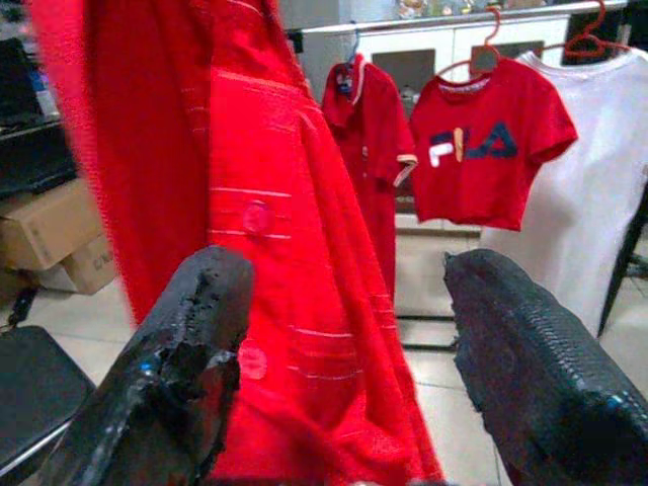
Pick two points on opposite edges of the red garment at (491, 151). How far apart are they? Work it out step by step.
Real size ~ 35.1 cm
Opposite edges: (484, 225), (500, 61)
Apparent size = sqrt((500 - 484)**2 + (225 - 61)**2) = 165 px
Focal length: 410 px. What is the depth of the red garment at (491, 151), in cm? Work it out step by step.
Distance = focal length * real size / apparent size = 410 * 35.1 / 165 = 87.2 cm
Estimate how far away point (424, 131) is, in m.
1.011
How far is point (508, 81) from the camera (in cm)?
83.5
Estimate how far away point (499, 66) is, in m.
0.845
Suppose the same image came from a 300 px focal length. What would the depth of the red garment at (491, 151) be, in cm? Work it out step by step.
Distance = focal length * real size / apparent size = 300 * 35.1 / 165 = 63.8 cm
